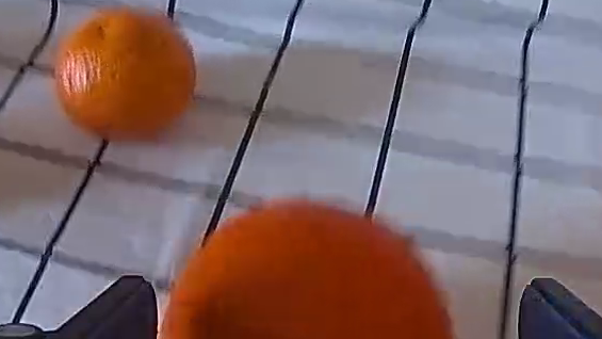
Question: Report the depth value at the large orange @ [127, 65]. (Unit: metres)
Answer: 0.249

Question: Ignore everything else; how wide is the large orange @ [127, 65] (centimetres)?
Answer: 4.8

